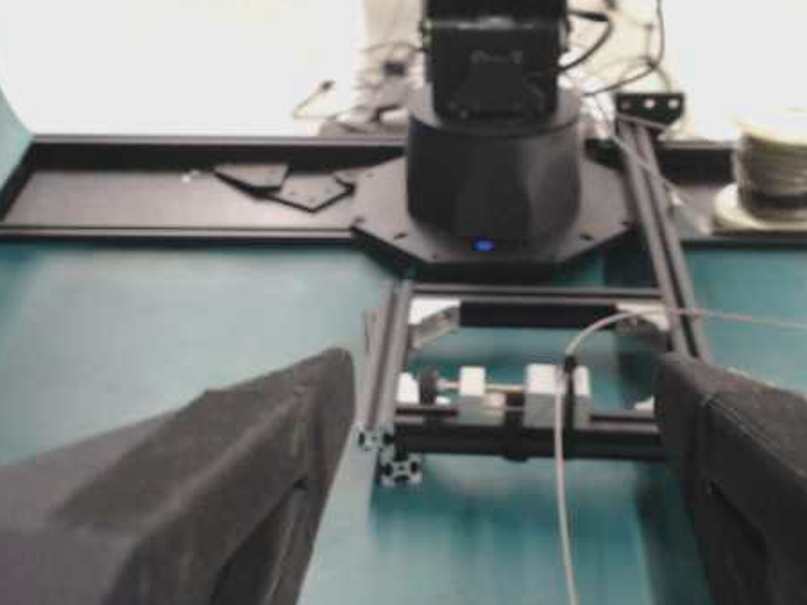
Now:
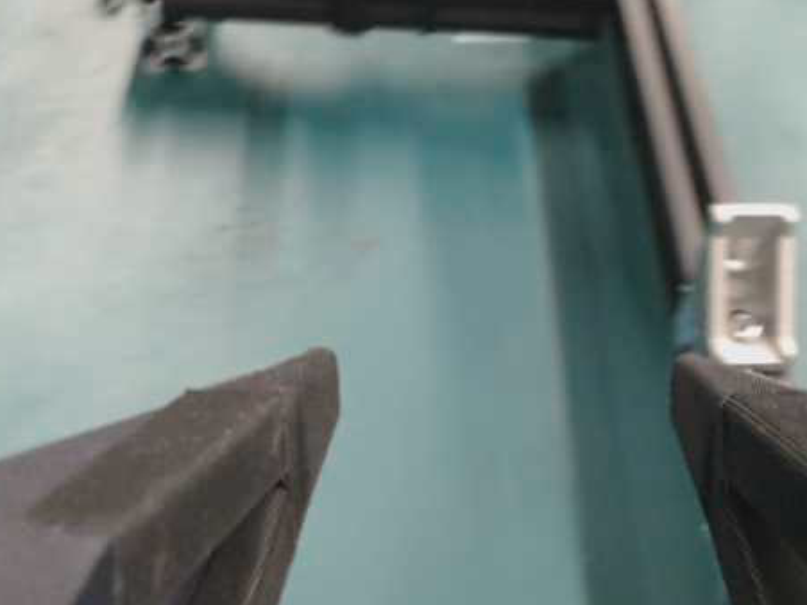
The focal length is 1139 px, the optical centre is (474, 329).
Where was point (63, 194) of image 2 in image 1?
[338, 571]
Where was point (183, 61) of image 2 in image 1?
[407, 478]
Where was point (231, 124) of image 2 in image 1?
[440, 522]
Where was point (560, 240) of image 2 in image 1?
[660, 602]
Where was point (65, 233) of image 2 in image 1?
[342, 597]
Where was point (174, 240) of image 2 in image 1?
[410, 602]
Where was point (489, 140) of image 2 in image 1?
[610, 531]
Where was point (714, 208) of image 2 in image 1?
hidden
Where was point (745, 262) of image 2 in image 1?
out of view
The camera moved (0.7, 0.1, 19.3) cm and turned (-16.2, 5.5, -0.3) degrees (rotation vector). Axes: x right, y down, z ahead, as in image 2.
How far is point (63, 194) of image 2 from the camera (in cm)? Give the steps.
In image 1: (338, 571)
Lens distortion: small
Without the rotation = (338, 571) rotated by (16.2, -5.5, 0.3) degrees = (228, 245)
Shift in x = 228 - 63 = 165 px
Pixels from centre = 228 - 474 = -246 px
Depth = (focal length * move right - pixels from centre * move ahead) / shift = (1139 * 0.7 - (-246) * 19.3) / 165 = (797.3 - (-4747.8)) / 165 = 5545.1 / 165 = 33.6 cm
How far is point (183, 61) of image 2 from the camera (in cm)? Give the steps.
In image 1: (407, 478)
Lens distortion: small
Without the rotation = (407, 478) rotated by (16.2, -5.5, 0.3) degrees = (295, 153)
Shift in x = 295 - 183 = 112 px
Pixels from centre = 295 - 474 = -179 px
Depth = (focal length * move right - pixels from centre * move ahead) / shift = (1139 * 0.7 - (-179) * 19.3) / 112 = (797.3 - (-3454.7)) / 112 = 4252 / 112 = 38.0 cm
